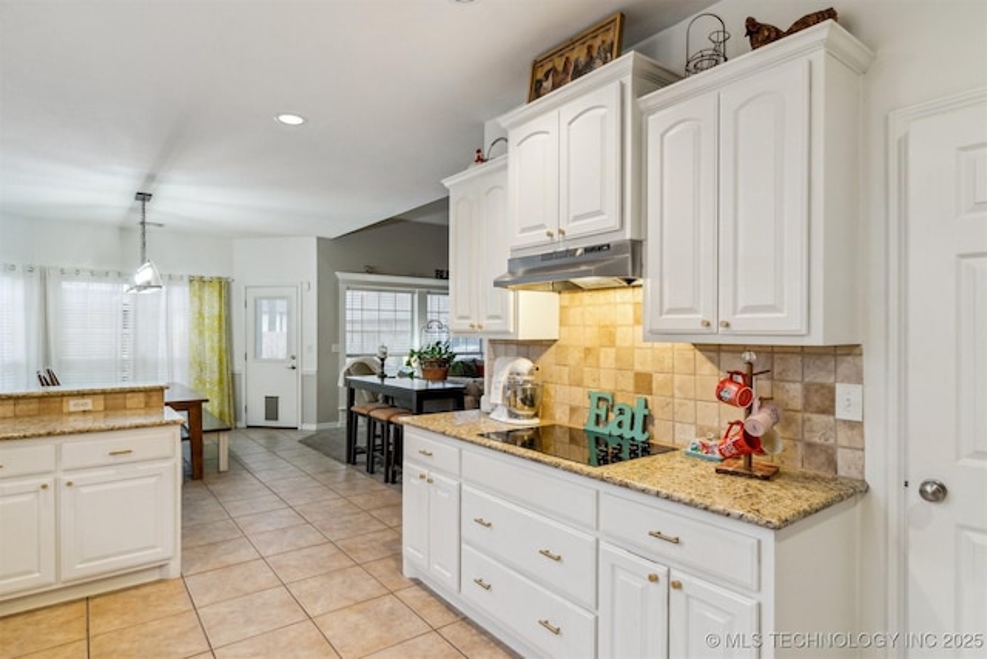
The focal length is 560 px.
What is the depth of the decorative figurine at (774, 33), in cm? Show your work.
Edges: (745, 37), (830, 7)
True span ≈ 29.7 cm
Apparent span = √((830 − 745)² + (37 − 7)²) = 90 px
Distance from the camera = focal length × true span / apparent span = 560 × 29.7 / 90 = 184.8 cm
